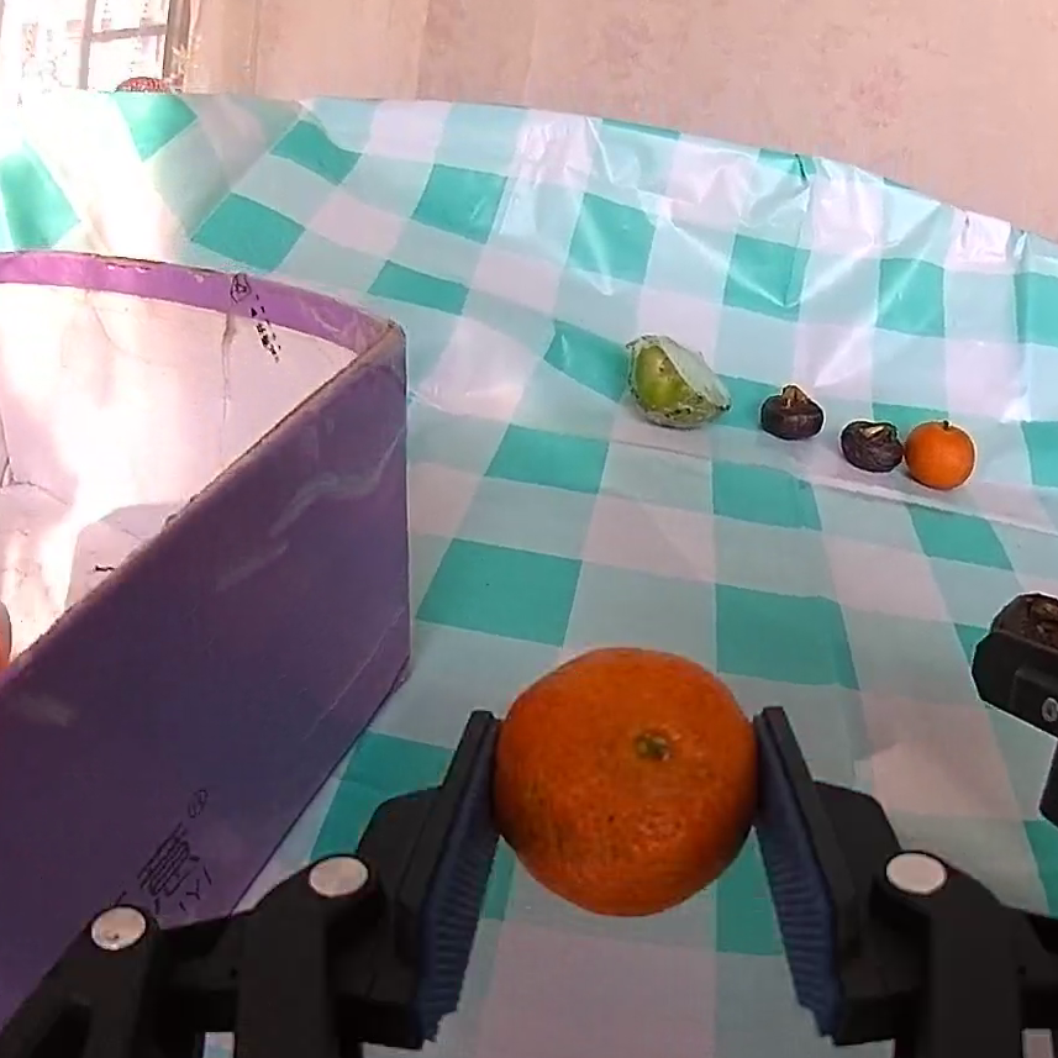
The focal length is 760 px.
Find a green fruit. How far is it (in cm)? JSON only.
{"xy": [679, 393], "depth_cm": 41.9}
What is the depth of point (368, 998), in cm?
6.1
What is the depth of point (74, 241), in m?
0.279
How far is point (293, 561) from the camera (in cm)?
15.3
